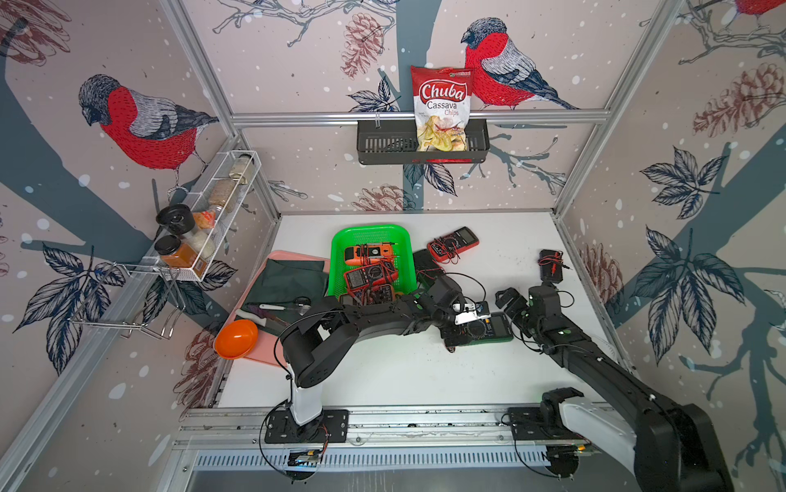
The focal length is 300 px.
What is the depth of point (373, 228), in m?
1.06
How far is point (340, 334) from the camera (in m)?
0.48
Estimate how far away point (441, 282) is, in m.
0.69
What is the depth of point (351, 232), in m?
1.05
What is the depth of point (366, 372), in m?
0.85
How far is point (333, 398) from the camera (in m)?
0.81
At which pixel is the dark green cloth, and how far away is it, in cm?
(277, 279), 101.8 cm
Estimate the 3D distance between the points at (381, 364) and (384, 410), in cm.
11.3
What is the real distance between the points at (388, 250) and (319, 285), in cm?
26.3
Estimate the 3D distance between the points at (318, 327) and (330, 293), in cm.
36.5
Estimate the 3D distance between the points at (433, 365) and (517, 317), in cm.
27.4
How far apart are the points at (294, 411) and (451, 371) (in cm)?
43.0
